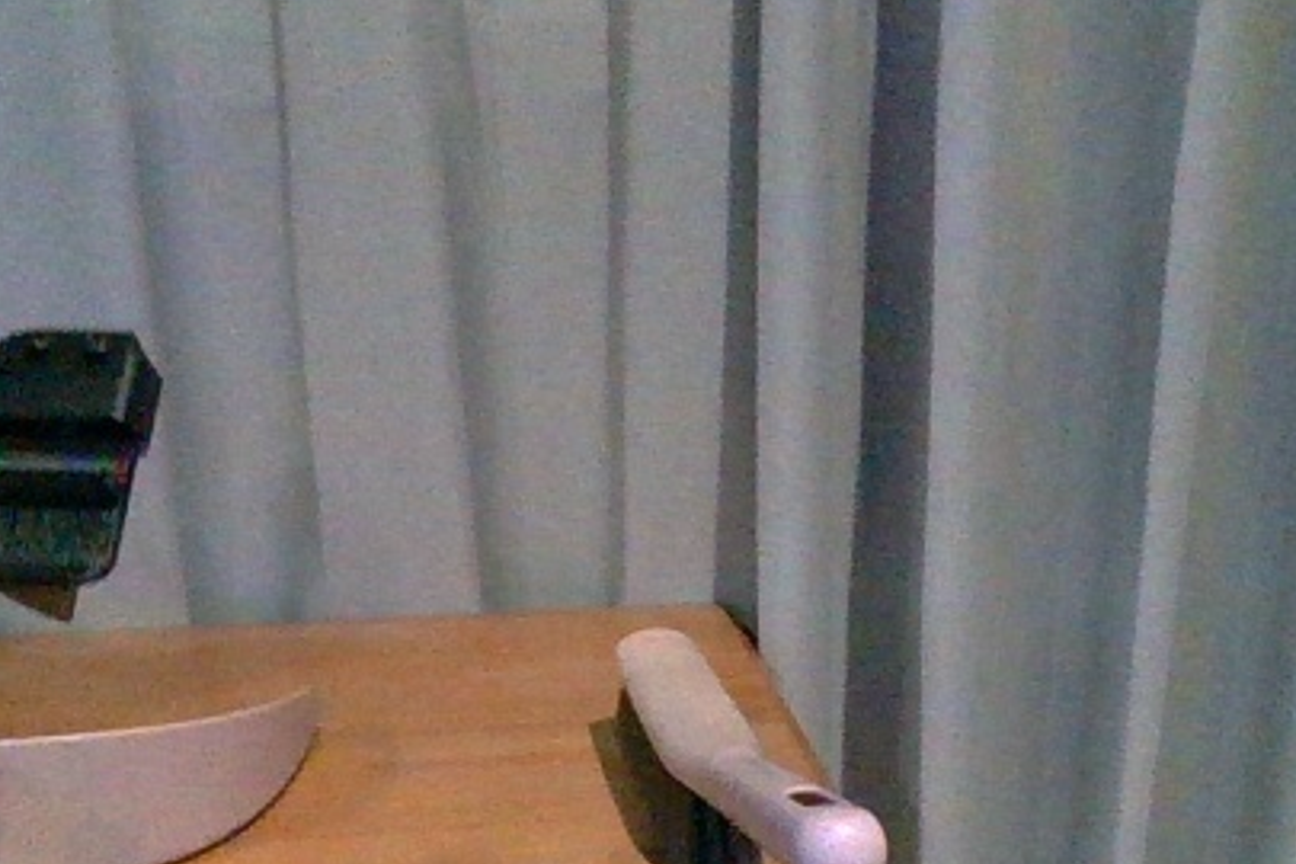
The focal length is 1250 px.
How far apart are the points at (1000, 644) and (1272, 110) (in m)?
0.365
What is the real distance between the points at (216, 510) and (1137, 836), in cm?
63.4
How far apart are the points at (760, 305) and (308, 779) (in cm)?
35.5
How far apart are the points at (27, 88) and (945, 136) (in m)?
0.510
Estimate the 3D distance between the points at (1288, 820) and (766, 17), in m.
0.625
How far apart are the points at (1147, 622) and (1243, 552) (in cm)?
13.4
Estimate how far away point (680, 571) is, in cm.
77.5
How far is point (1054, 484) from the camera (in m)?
0.819
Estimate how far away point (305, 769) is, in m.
0.593
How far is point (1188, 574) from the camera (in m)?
0.802
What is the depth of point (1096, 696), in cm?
83.7
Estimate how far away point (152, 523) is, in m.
0.748
